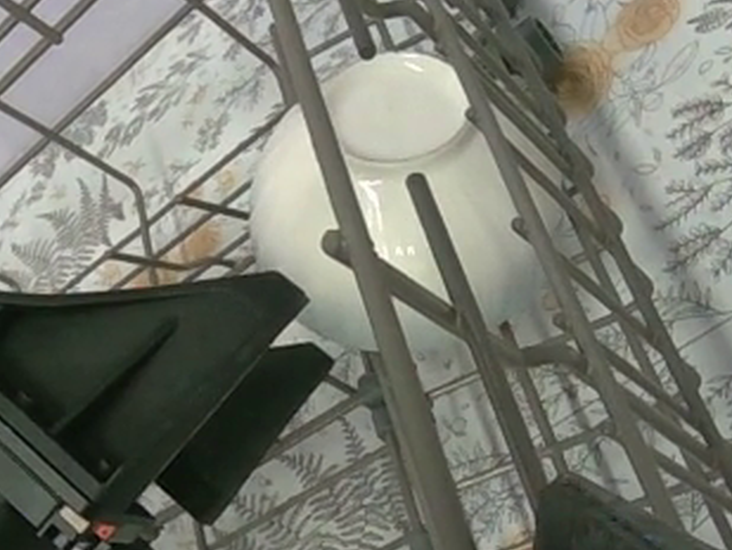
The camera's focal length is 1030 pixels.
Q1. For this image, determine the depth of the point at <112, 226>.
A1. 641 mm

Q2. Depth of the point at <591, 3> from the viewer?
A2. 487 mm

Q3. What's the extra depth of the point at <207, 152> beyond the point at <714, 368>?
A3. 221 mm

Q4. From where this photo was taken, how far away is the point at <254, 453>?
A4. 370 mm

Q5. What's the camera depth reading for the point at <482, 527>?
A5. 416 mm

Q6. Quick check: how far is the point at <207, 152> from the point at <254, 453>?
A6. 282 mm

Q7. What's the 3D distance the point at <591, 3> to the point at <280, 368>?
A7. 232 mm

